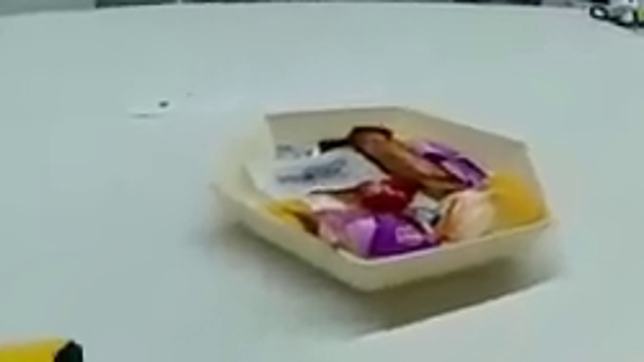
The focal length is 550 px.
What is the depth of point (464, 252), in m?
0.27
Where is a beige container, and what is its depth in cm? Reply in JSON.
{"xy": [497, 153], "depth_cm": 39.4}
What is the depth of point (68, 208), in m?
0.30
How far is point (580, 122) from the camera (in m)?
0.56
